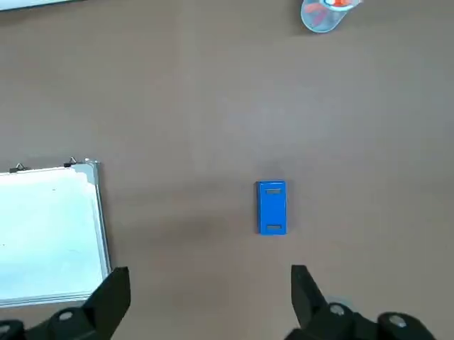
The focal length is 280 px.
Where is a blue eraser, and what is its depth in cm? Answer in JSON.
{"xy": [272, 191], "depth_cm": 53.8}
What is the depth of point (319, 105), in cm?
55.1
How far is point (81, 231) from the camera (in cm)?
58.7
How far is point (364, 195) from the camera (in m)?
0.562
